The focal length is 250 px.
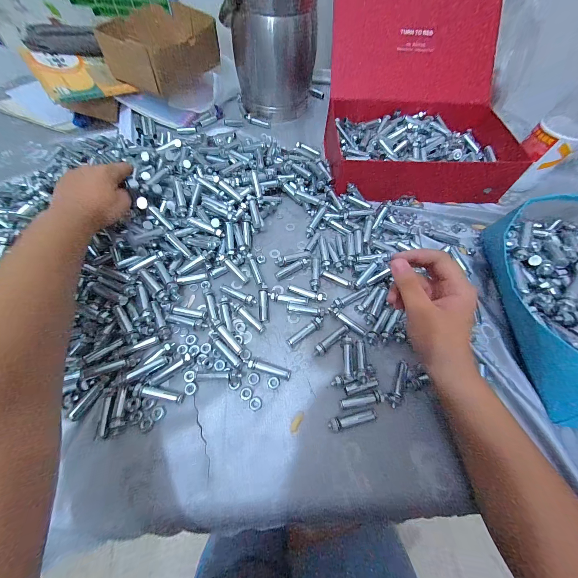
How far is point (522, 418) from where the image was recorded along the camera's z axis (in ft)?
0.901

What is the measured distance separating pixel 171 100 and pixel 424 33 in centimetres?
49.0

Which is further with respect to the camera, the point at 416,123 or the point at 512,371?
the point at 416,123

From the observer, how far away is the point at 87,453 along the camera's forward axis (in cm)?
25.0

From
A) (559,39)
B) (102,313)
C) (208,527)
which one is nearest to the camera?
(208,527)

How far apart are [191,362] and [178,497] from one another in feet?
0.418

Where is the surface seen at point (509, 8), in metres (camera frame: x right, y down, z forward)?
(0.415, -0.528, 0.472)

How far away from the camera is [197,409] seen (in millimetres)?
274

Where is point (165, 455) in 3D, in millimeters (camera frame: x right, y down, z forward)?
(-127, 171, 256)

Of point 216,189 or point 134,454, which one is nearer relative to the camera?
point 134,454

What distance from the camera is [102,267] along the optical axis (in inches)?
12.85

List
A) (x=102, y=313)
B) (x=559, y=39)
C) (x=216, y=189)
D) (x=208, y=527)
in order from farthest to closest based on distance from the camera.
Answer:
(x=559, y=39), (x=216, y=189), (x=102, y=313), (x=208, y=527)

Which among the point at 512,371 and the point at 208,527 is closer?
the point at 208,527

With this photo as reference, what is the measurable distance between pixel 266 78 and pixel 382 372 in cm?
58.1

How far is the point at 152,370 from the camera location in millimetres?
284

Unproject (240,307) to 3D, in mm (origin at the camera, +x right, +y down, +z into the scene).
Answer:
(-63, 24, 324)

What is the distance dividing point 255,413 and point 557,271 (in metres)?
0.381

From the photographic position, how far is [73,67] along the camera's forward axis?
483 millimetres

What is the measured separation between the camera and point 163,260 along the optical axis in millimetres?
346

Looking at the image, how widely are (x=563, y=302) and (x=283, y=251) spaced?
0.327 metres

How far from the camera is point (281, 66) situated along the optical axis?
1.592 feet

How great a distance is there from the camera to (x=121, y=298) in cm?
31.1

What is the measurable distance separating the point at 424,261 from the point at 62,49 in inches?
30.05
